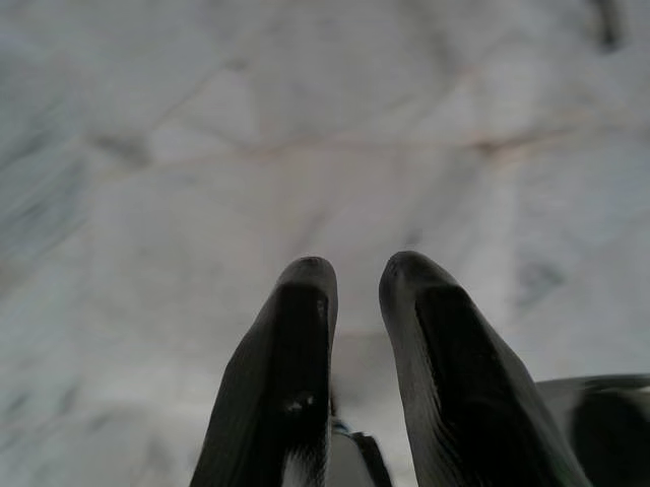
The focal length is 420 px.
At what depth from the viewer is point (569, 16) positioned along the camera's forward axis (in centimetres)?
86.2

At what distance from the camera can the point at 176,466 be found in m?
0.650

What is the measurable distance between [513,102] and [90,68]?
0.834 metres

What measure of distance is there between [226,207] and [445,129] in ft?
1.471

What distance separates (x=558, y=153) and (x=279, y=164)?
0.553 meters

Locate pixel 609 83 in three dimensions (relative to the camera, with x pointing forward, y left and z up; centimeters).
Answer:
(84.9, -58.1, 33.0)

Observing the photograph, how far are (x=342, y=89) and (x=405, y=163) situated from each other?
0.191 meters

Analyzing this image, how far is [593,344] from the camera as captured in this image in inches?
31.01

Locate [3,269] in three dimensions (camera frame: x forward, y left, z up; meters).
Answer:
(0.747, 0.595, -0.049)

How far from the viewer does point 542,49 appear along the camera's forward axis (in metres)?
0.847

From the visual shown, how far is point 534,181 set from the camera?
2.650ft

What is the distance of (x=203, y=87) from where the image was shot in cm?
79.1

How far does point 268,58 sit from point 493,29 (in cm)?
46.4

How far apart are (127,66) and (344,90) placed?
1.391 feet

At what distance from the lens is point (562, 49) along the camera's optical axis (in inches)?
33.50

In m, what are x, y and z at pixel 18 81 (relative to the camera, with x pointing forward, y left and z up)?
(0.785, 0.595, 0.309)

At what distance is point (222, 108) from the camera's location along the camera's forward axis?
0.789 m

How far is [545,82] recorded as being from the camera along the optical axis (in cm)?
83.7
